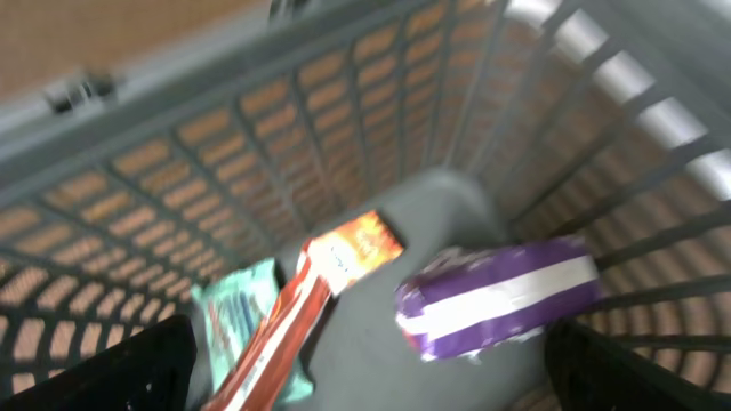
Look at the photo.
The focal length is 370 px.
> How far apart sideways are the gripper tips and the pale green pouch, and in what direction (cm)? Roughly is fine. Don't use digits.
twelve centimetres to the left
> Along the tool's pointing axis, how far past the tip is the grey plastic basket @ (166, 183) (cm)? Roughly is fine. Don't use digits.
thirteen centimetres
> Which way to the grey plastic basket from the tool tip, left or right?
left
> How far is the pale green pouch in front of your fingers, counting only the gripper's forward direction (cm)? Roughly is fine. Don't use digits.
twenty centimetres
